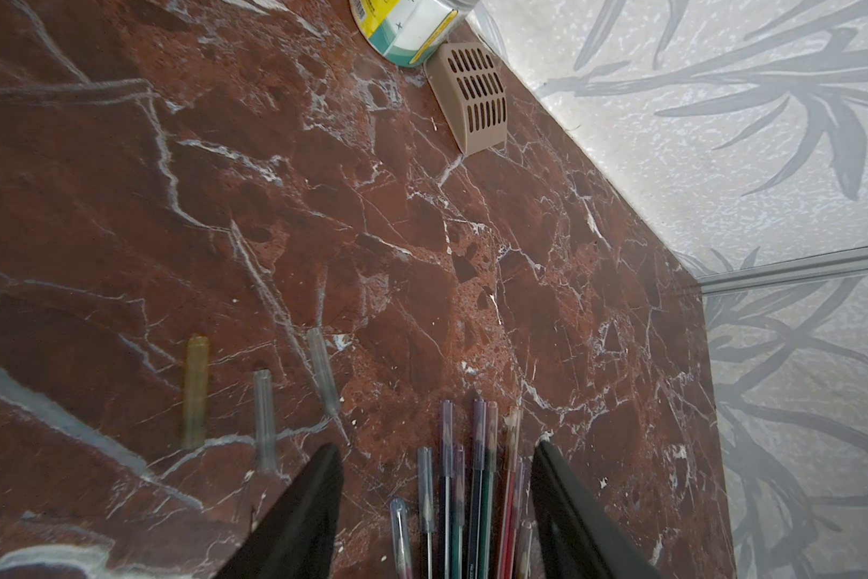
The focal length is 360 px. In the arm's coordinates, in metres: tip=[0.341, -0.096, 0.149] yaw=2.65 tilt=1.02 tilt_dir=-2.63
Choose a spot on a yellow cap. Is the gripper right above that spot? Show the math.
Yellow cap: at (195, 390)
Spot straight below the gripper: (268, 425)
Gap right in the image ≈ -0.037 m
Gap up in the image ≈ 0.016 m
Image right, in the arm's axes = (cos(yaw), sin(yaw)) = (cos(2.65), sin(2.65)) = (-0.882, 0.472)
Image up, in the arm's axes = (-sin(yaw), cos(yaw)) = (-0.472, -0.882)
Move = gap right · image right + gap up · image up = -0.037 · (-0.882, 0.472) + 0.016 · (-0.472, -0.882) = (0.025, -0.032) m
Target = tip + move = (0.341, -0.096) + (0.025, -0.032) = (0.366, -0.128) m
Length of the move = √(0.025² + (-0.032)²) = 0.041 m
Lined up (within 0.02 m)? 0.041 ≥ 0.02, so no
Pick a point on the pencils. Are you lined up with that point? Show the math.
Pencils: at (476, 471)
Spot straight below the gripper: (268, 425)
Gap right in the image ≈ 0.151 m
Gap up in the image ≈ -0.038 m
Image right, in the arm's axes = (cos(yaw), sin(yaw)) = (cos(2.65), sin(2.65)) = (-0.882, 0.472)
Image up, in the arm's axes = (-sin(yaw), cos(yaw)) = (-0.472, -0.882)
Move = gap right · image right + gap up · image up = 0.151 · (-0.882, 0.472) + (-0.038) · (-0.472, -0.882) = (-0.115, 0.105) m
Target = tip + move = (0.341, -0.096) + (-0.115, 0.105) = (0.226, 0.009) m
Length of the move = √((-0.115)² + 0.105²) = 0.156 m
Lined up (within 0.02 m)? 0.156 ≥ 0.02, so no
